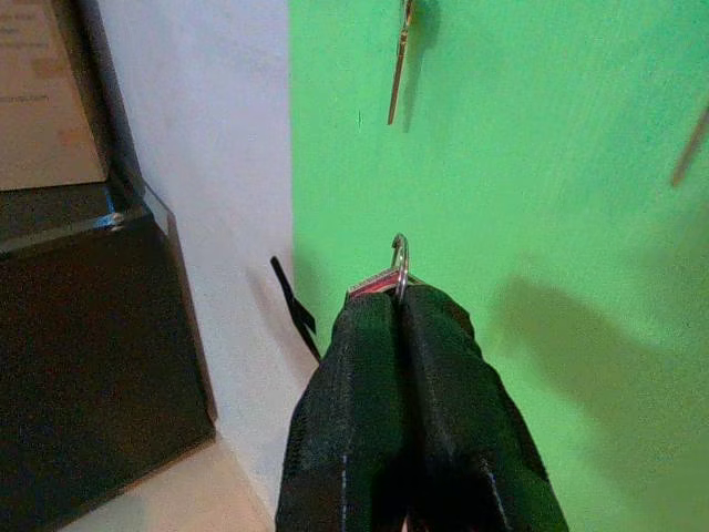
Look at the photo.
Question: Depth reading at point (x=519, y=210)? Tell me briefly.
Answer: Point (x=519, y=210) sits 7.0 inches from the camera.

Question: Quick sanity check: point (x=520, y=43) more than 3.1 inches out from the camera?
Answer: Yes.

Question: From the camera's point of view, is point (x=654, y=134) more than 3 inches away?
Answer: Yes.

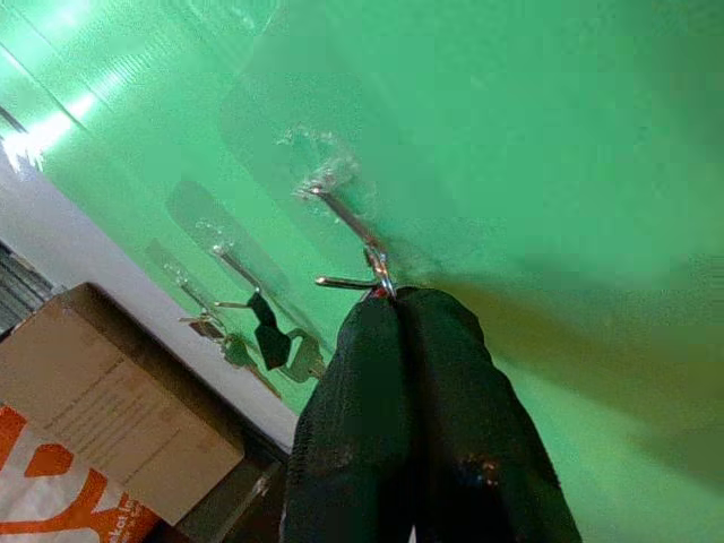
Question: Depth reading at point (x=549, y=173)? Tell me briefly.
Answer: Point (x=549, y=173) sits 2.8 inches from the camera.

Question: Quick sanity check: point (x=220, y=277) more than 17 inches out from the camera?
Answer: No.

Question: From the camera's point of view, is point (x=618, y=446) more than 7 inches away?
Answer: No.

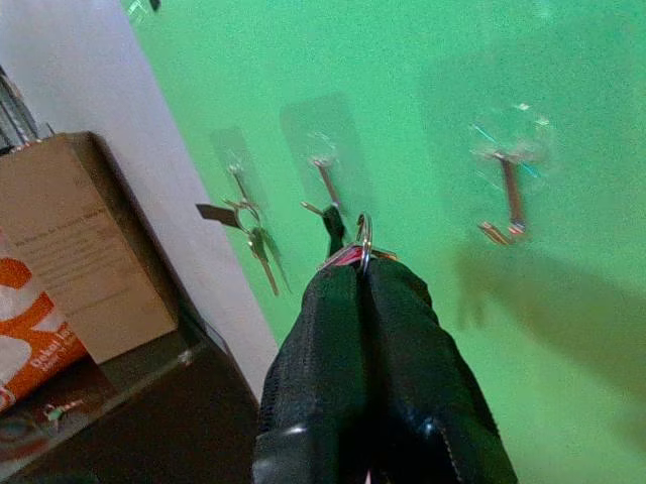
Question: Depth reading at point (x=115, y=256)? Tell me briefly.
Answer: Point (x=115, y=256) sits 28.2 inches from the camera.

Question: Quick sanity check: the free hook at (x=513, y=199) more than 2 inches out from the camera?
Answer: Yes.

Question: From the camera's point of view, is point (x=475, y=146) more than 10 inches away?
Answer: No.

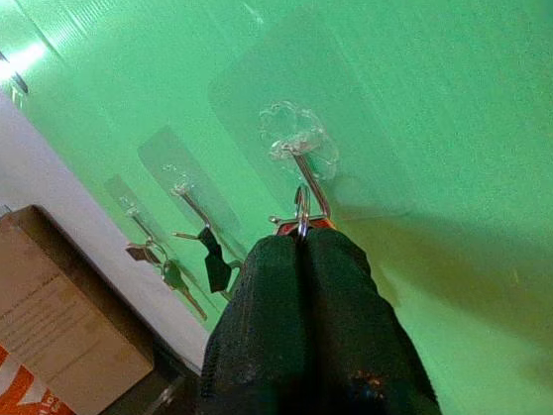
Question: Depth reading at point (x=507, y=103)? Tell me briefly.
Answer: Point (x=507, y=103) sits 2.8 inches from the camera.

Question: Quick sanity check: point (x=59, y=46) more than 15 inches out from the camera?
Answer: No.

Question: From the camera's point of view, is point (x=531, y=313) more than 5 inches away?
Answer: No.

